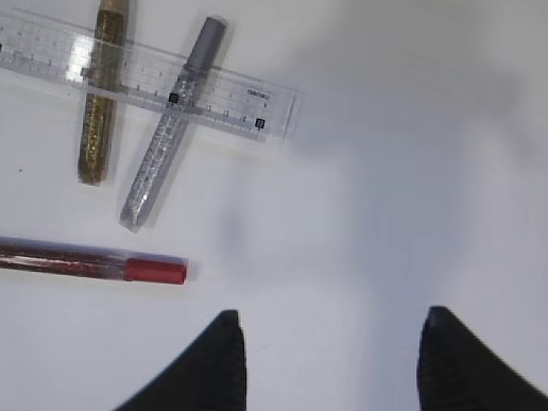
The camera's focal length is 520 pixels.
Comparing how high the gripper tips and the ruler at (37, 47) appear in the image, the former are lower.
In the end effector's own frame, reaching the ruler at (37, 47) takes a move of 16.5 centimetres left, 3.5 centimetres up and 22.1 centimetres forward.
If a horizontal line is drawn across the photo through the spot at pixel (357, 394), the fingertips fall above it.
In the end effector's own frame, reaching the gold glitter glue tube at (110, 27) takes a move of 12.0 centimetres left, 4.6 centimetres up and 21.7 centimetres forward.
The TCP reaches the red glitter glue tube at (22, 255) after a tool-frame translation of 17.4 centimetres left, 7.4 centimetres down and 17.1 centimetres forward.
